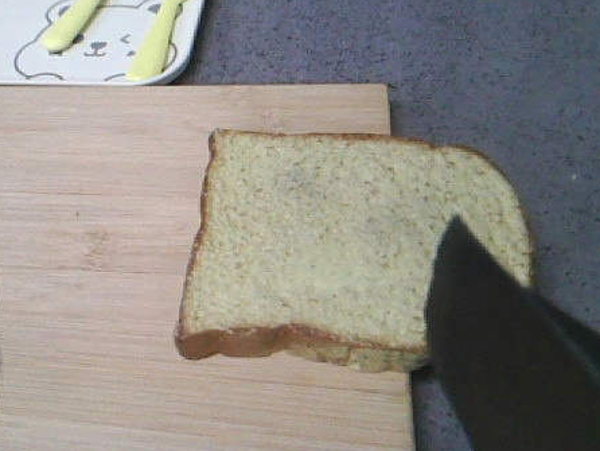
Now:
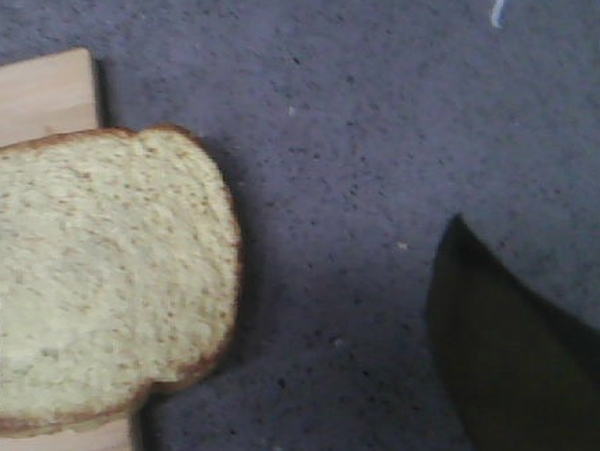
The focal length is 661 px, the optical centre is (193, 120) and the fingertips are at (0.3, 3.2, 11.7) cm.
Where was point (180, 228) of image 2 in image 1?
[476, 228]
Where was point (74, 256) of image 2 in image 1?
[377, 224]
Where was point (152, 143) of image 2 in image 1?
[452, 158]
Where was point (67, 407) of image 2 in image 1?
[366, 334]
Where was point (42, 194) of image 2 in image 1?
[350, 173]
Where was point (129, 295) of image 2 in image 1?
[426, 266]
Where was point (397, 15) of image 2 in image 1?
out of view
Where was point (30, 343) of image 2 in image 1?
[333, 279]
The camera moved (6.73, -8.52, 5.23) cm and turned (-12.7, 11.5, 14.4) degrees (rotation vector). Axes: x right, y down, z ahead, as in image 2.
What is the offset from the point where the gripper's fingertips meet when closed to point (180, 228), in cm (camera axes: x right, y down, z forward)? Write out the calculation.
In image 1: (476, 228)
Lens distortion: small
Corrected for the turn = (476, 228) rotated by (12.7, -11.5, -14.4) degrees = (329, 26)
Parallax in y = 26 − 228 = -202 px
Pixels from centre = 26 − 120 = -94 px
Depth = (focal length × move down − pixels from centre × move ahead) / parallax = (661 × (-8.52) − (-94) × 5.23) / (-202) = (-5631.72 − (-491.62)) / (-202) = -5140.1 / (-202) = 25.4 cm
Right of the camera = (x − centre x) × depth / focal length = (180 − 193) × 25.4 / 661 = -0.5 cm
Down from the camera = (y − centre y) × depth / focal length = (228 − 120) × 25.4 / 661 = 4.2 cm
From the fingertips = (right, down, depth) − fingertips = (-0.5, 4.2, 25.4) − (0.3, 3.2, 11.7) = (-0.8, 1.0, 13.7) cm
Between the fingers? no
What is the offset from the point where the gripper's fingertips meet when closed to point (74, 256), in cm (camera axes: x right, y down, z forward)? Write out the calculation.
In image 1: (377, 224)
Lens distortion: small
Corrected for the turn = (377, 224) rotated by (12.7, -11.5, -14.4) degrees = (241, 46)
Parallax in y = 46 − 256 = -210 px
Pixels from centre = 46 − 120 = -74 px
Depth = (focal length × move down − pixels from centre × move ahead) / parallax = (661 × (-8.52) − (-74) × 5.23) / (-210) = (-5631.72 − (-387.02)) / (-210) = -5244.7 / (-210) = 25.0 cm
Right of the camera = (x − centre x) × depth / focal length = (74 − 193) × 25.0 / 661 = -4.5 cm
Down from the camera = (y − centre y) × depth / focal length = (256 − 120) × 25.0 / 661 = 5.1 cm
From the fingertips = (right, down, depth) − fingertips = (-4.5, 5.1, 25.0) − (0.3, 3.2, 11.7) = (-4.8, 1.9, 13.3) cm
Between the fingers? no
